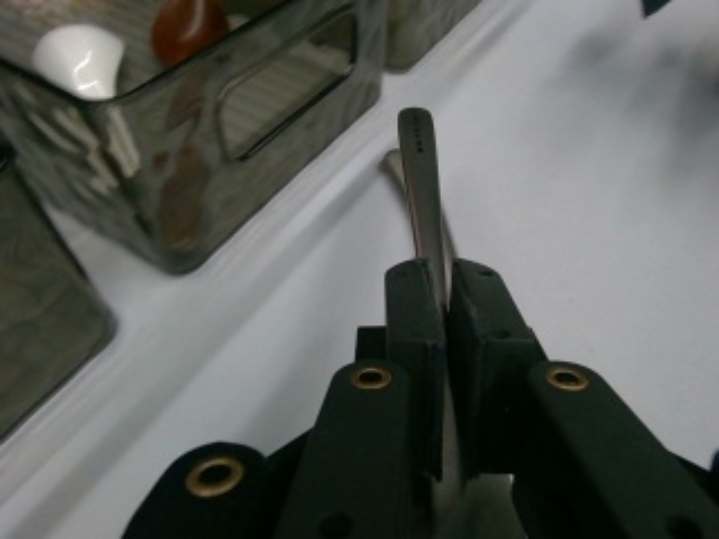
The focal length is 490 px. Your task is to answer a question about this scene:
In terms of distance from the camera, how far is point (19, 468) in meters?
0.152

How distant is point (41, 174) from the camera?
18.9 cm

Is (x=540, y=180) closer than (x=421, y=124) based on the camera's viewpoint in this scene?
No

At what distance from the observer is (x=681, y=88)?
28.2 cm

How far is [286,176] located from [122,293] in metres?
0.081

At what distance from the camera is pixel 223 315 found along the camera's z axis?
185mm

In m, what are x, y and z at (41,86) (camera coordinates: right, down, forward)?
(-0.085, -0.049, 0.136)

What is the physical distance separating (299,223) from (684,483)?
178 mm

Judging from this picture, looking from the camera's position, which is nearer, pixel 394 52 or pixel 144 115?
pixel 144 115

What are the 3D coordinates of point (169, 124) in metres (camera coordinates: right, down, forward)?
(-0.056, -0.043, 0.148)

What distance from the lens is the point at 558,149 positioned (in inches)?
9.67

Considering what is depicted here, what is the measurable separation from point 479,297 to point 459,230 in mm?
128

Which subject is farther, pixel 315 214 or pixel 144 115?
pixel 315 214

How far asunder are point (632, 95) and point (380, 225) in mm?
186

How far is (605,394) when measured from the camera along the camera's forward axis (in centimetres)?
6.5

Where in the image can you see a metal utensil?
[421, 178]

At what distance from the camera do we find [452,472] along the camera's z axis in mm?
83

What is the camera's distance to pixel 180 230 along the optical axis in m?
0.178
